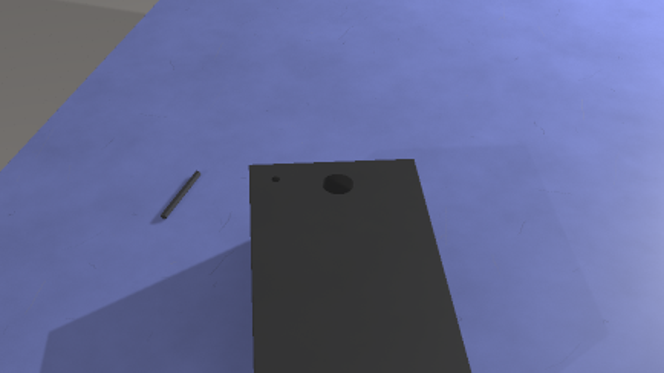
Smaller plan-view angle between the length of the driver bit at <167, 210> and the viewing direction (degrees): 19 degrees
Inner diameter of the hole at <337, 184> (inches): 0.8 inches
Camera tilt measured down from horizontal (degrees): 40 degrees
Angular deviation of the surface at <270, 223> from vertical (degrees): 90 degrees
